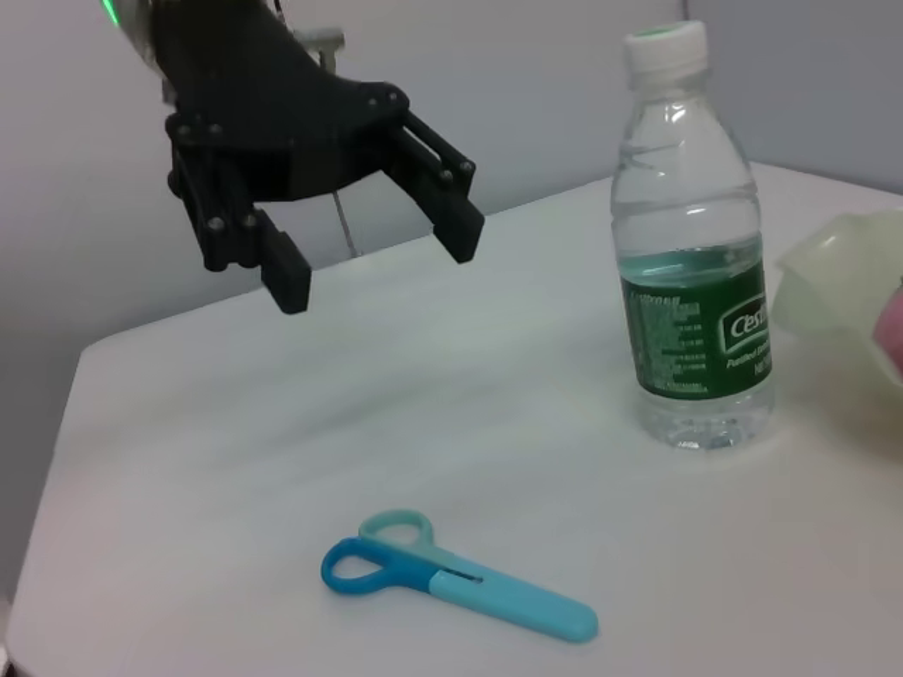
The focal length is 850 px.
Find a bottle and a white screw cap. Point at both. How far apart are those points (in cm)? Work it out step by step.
Bottle: pixel (685, 196), depth ≈ 33.6 cm
White screw cap: pixel (669, 52), depth ≈ 31.8 cm
Offset across the image ≈ 5.1 cm
Depth offset = 33.6 - 31.8 = 1.8 cm
Total distance = √(offset across the image² + depth offset²) = √(5.1² + 1.8²) = 5.4 cm
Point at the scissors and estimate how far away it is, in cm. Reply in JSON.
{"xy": [418, 564], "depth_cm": 34.7}
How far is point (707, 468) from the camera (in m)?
0.371
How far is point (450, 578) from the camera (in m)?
0.334
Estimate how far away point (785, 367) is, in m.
0.432
